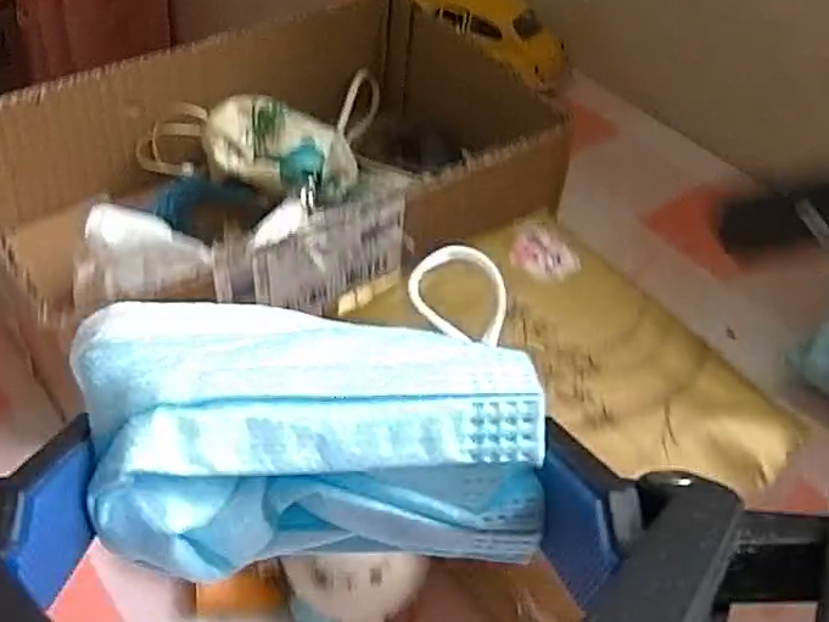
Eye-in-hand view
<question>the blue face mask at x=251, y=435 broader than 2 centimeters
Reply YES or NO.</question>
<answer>YES</answer>
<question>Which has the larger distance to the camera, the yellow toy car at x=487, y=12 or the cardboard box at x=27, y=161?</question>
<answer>The yellow toy car lies farther out.</answer>
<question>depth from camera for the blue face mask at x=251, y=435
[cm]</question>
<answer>Roughly 12.0 centimeters.</answer>
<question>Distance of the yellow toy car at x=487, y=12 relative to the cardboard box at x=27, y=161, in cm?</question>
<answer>The distance is about 26.5 centimeters.</answer>
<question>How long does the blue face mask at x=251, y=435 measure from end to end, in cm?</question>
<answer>Roughly 6.4 centimeters.</answer>
